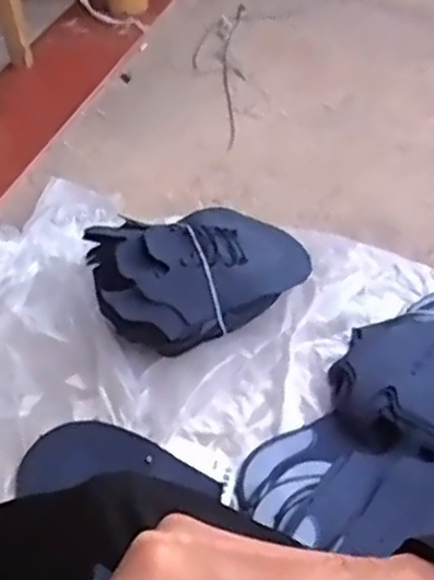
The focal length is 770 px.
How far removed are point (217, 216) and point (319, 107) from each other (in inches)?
17.72

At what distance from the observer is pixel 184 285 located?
0.918 meters

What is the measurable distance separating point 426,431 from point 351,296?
0.742 feet

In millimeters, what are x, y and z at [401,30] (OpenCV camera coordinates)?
(351, -495, 1469)

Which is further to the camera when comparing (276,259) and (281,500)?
(276,259)

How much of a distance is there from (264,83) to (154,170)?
291mm

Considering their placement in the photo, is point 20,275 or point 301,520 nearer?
point 301,520

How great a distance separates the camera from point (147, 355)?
0.929m

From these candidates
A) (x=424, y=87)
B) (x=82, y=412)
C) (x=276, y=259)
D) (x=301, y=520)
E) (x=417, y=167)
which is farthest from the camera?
(x=424, y=87)

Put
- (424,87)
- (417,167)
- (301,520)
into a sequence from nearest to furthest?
1. (301,520)
2. (417,167)
3. (424,87)

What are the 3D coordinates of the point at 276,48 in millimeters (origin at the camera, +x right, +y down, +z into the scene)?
(106, -438, 1391)

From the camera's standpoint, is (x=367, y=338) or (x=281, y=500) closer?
(x=281, y=500)

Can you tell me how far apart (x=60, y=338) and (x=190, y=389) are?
17.2cm

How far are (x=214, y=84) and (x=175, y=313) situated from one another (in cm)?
58.7

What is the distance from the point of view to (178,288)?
0.914 meters

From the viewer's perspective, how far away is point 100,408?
884 mm

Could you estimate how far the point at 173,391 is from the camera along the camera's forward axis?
91.3cm

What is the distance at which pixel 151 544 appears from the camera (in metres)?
0.298

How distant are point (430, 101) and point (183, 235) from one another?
618 mm

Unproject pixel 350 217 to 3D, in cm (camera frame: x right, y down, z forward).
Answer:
(19.5, -10.7, 113.9)

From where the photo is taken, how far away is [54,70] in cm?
137.5

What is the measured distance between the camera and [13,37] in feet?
4.351

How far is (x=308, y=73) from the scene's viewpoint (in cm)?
136.3
